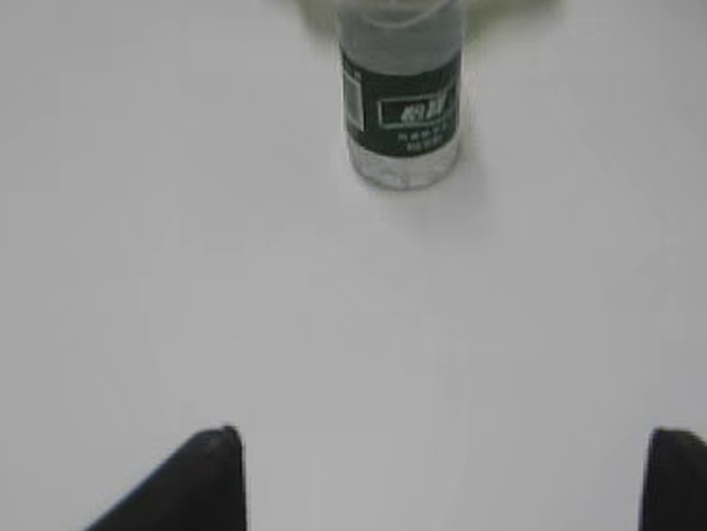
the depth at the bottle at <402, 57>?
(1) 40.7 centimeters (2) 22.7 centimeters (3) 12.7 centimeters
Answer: 1
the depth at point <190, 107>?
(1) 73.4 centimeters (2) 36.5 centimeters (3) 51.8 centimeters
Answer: 3
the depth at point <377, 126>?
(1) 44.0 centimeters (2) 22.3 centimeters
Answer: 1
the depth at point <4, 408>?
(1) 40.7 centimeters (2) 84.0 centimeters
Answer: 1
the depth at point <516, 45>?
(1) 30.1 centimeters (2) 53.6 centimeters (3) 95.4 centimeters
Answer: 2
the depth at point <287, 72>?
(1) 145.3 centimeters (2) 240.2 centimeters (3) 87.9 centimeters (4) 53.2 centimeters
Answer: 4
